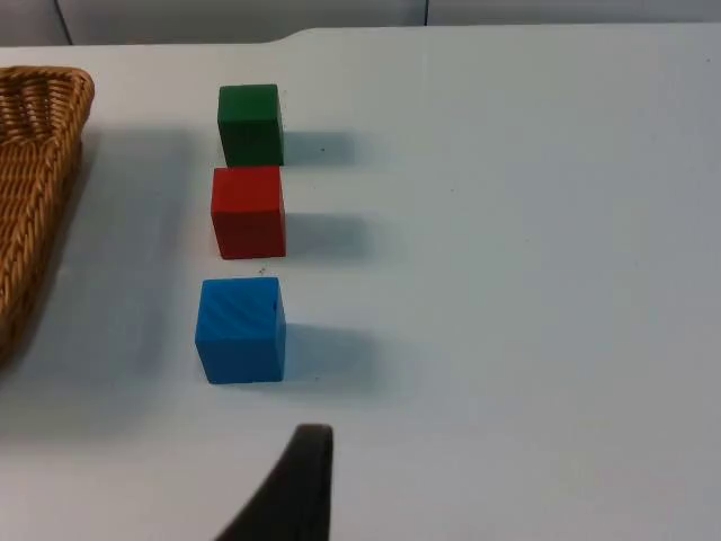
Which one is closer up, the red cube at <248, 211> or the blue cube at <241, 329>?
blue cube
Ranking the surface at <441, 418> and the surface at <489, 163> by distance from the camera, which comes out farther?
surface at <489, 163>
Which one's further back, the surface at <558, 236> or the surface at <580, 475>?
surface at <558, 236>
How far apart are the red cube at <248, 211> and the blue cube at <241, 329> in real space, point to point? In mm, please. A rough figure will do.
109
